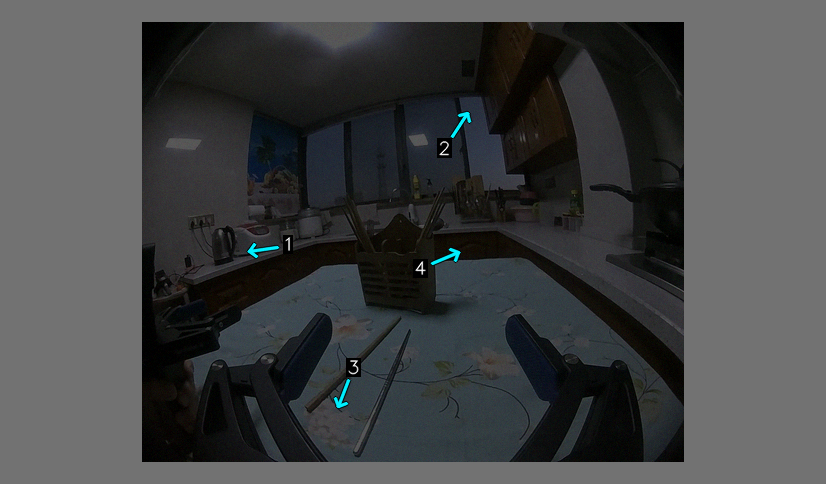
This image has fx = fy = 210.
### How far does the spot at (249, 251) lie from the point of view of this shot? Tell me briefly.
I'd say 1070 millimetres.

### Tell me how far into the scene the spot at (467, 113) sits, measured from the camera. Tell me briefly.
Depth: 1832 millimetres.

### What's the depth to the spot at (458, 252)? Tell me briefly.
It's roughly 1424 millimetres from the lens.

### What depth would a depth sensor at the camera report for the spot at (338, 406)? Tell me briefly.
The depth is 166 millimetres.

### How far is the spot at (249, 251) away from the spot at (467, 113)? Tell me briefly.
About 2362 millimetres.

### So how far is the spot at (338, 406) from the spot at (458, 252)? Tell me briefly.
Around 1321 millimetres.

